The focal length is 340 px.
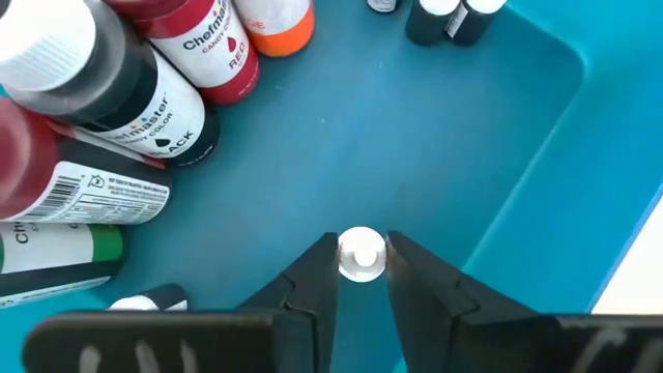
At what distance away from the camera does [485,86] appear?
16.4cm

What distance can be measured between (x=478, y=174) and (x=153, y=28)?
0.468ft

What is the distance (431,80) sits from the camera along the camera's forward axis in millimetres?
165

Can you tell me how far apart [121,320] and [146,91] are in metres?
0.085

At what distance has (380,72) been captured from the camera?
166 millimetres

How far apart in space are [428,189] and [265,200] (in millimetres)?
77

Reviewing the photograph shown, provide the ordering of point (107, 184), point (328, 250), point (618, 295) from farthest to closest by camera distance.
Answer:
point (618, 295)
point (107, 184)
point (328, 250)

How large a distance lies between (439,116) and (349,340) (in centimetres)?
11.4

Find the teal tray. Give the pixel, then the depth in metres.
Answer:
(498,135), 0.161 metres

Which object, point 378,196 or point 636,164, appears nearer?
point 636,164

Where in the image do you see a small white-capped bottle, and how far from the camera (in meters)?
[361,254], 0.102 meters

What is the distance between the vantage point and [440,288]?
0.067 metres

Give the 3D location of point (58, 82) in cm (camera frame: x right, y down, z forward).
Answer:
(-6.5, -2.5, 7.8)

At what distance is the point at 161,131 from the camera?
0.116m

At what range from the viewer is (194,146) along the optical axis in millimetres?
141

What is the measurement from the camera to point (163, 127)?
11.6 centimetres

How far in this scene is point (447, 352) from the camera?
0.197ft

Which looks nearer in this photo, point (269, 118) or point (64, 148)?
point (64, 148)

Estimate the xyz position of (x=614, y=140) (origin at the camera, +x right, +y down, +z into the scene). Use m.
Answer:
(0.100, -0.018, 0.118)
